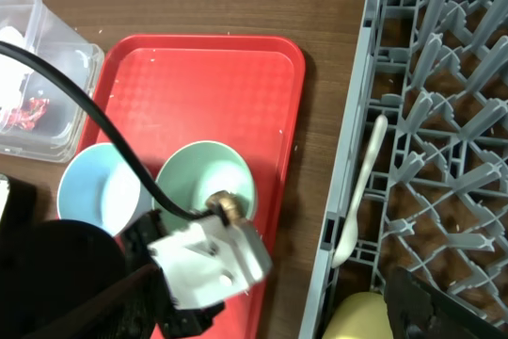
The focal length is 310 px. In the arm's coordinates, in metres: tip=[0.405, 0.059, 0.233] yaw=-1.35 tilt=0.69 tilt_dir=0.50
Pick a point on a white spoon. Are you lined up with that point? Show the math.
White spoon: pixel (347, 241)
Going straight down, the gripper lands at: (313, 257)
Error right in the picture ≈ 0.026 m
Error up in the picture ≈ 0.012 m
Picture right, in the arm's axes = (cos(yaw), sin(yaw)) = (cos(-1.35), sin(-1.35)) = (0.219, -0.976)
Picture up, in the arm's axes = (-sin(yaw), cos(yaw)) = (0.976, 0.219)
Move = error right * picture right + error up * picture up = 0.026 * (0.219, -0.976) + 0.012 * (0.976, 0.219) = (0.017, -0.023) m
New position = tip + move = (0.405, 0.059) + (0.017, -0.023) = (0.422, 0.036) m
Length of the move = sqrt(0.017^2 + (-0.023)^2) = 0.029 m
Lined up (within 0.02 m)? 0.029 >= 0.02, so no
